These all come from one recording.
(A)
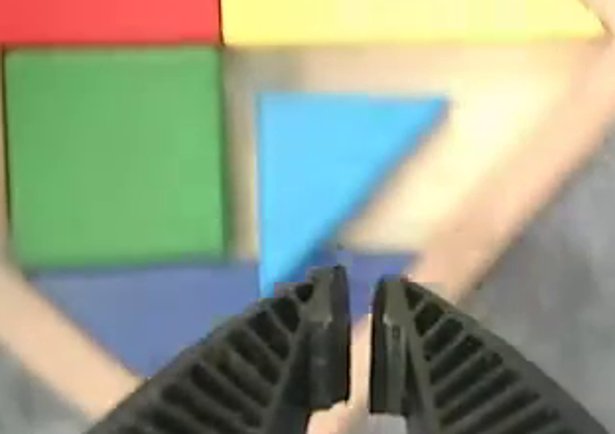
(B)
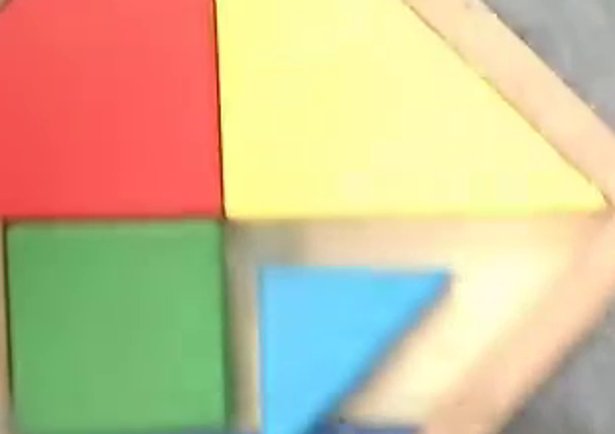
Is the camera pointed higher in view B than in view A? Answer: Yes.
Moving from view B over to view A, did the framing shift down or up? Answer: Down.
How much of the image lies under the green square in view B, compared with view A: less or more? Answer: Less.
